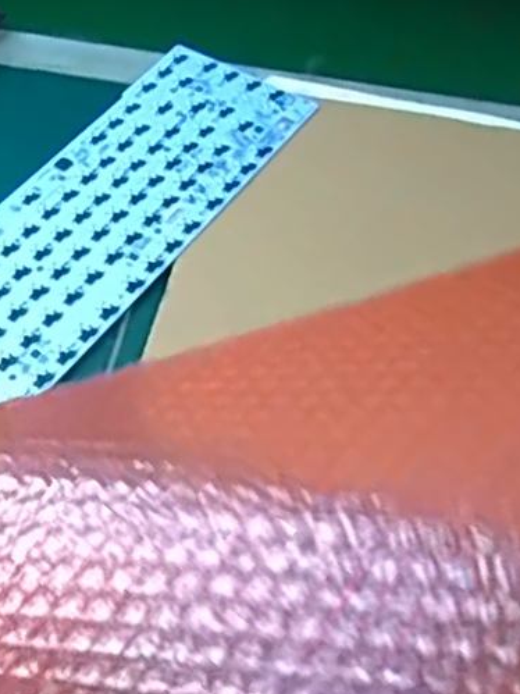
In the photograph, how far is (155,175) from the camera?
0.576 meters

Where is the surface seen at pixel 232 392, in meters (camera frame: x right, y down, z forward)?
(-0.011, 0.016, 0.333)

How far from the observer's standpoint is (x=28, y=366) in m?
0.489

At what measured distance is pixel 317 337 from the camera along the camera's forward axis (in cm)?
35.4

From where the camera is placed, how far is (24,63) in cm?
63.7

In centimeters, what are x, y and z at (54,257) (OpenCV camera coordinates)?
(-12.6, -5.5, 53.3)

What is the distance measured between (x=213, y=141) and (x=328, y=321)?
0.885 ft

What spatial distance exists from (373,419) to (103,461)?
9.3cm

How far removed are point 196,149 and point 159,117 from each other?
0.134 ft

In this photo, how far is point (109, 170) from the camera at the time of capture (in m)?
0.576

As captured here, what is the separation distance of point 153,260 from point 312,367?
0.742 ft

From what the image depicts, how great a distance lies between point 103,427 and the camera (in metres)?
0.323

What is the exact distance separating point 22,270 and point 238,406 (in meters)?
0.252

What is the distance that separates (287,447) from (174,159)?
325 millimetres

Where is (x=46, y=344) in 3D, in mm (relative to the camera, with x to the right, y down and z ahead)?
(-122, -2, 499)

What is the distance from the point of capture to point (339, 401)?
0.317 metres

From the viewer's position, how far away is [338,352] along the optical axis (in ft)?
1.120

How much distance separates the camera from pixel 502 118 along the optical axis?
627 mm
